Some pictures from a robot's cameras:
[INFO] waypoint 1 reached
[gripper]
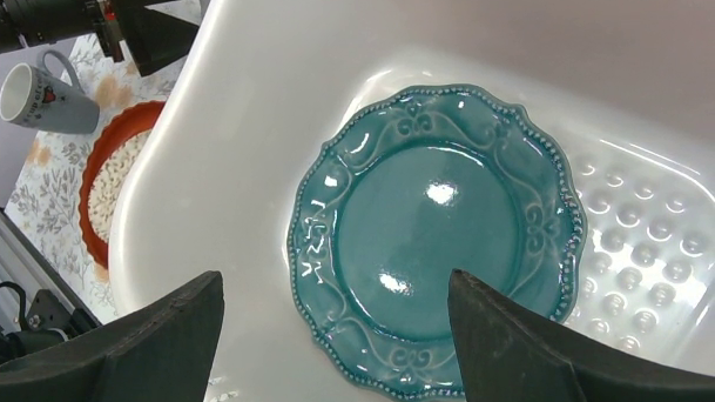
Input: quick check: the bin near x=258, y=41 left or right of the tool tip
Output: Left
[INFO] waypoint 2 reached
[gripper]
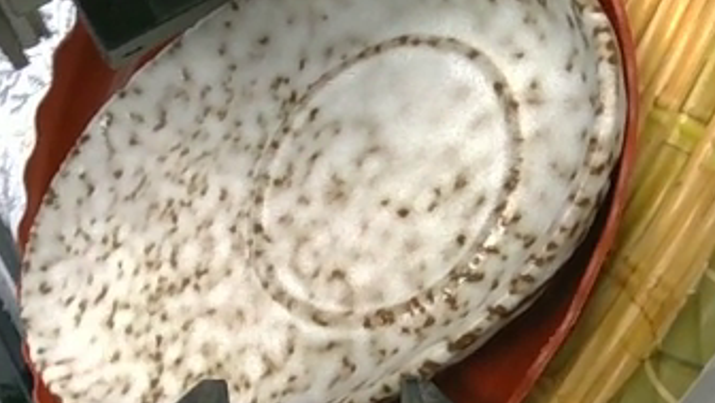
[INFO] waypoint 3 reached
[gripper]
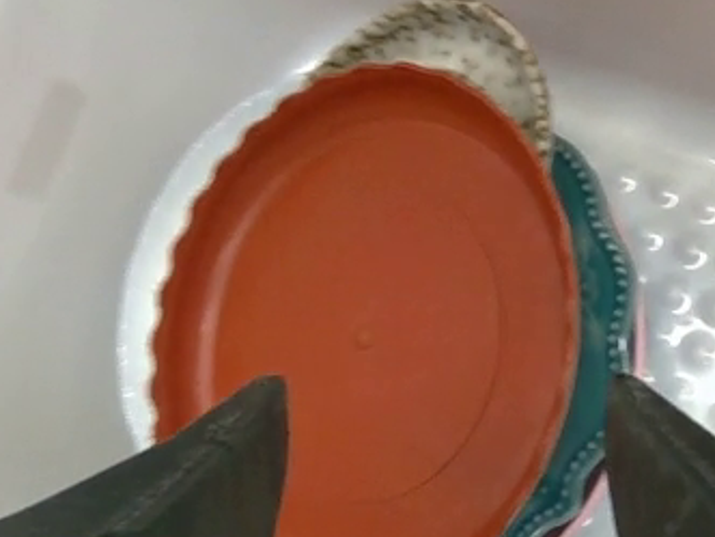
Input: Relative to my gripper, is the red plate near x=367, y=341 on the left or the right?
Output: Left
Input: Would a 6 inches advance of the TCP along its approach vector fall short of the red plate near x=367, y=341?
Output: Nope
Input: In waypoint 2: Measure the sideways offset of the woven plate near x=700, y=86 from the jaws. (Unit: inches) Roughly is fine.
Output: Right by 3 inches
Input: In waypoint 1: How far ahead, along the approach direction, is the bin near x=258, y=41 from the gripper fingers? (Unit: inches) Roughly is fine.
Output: 8 inches
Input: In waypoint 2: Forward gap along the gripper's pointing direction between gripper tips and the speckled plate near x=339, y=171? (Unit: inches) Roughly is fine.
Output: 2 inches
